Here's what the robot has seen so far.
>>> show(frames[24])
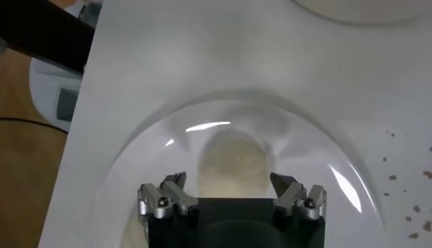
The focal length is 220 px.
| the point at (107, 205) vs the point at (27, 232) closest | the point at (107, 205) |
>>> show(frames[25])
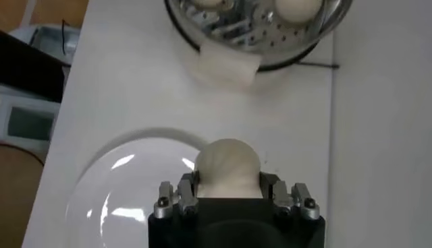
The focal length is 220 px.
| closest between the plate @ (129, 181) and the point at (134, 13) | the plate @ (129, 181) |
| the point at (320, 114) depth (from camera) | 0.519 metres |
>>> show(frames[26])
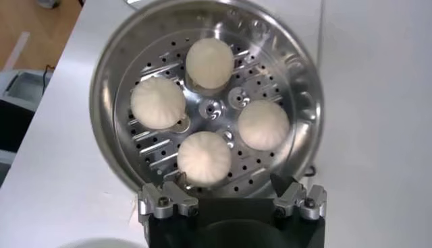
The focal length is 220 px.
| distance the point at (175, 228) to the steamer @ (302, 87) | 0.265 metres |
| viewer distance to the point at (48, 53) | 1.232 metres |
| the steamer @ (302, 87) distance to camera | 0.323 metres |
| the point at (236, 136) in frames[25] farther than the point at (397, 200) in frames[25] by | 0.148 metres |
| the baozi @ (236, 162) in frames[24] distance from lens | 0.258 metres |
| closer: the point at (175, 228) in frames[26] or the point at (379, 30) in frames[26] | the point at (175, 228) in frames[26] |
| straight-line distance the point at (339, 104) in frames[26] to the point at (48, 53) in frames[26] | 1.461 metres |
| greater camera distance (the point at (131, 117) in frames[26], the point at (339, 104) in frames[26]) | the point at (339, 104) in frames[26] |
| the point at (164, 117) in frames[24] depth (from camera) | 0.286 metres |
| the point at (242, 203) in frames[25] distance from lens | 0.162 metres |
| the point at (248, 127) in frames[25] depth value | 0.496 metres |
